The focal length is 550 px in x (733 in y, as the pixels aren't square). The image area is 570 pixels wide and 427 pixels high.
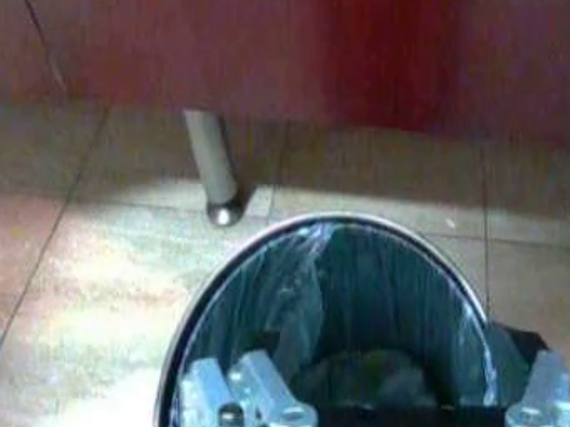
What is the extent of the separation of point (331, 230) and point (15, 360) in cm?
50.0

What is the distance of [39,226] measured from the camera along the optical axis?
0.84 meters

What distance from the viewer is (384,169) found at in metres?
0.79

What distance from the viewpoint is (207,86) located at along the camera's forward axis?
1.946ft

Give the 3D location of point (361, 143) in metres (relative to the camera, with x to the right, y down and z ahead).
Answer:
(0.117, -0.081, 0.818)

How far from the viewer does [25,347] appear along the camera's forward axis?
753 mm

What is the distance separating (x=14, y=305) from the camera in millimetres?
787

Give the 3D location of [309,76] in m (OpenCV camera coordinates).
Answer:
(0.026, -0.105, 0.551)

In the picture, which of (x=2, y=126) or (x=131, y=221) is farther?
(x=2, y=126)

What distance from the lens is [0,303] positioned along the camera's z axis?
0.79 metres

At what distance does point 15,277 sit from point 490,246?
2.128 feet

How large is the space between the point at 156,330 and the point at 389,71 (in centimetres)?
40.1

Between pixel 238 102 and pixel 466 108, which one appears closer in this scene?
pixel 466 108

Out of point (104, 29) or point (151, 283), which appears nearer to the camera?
point (104, 29)

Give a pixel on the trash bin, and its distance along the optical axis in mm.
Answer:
(213, 307), 426 mm

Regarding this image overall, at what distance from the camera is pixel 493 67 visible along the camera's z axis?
0.49 meters

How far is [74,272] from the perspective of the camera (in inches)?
31.42

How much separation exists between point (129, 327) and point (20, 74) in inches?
10.38
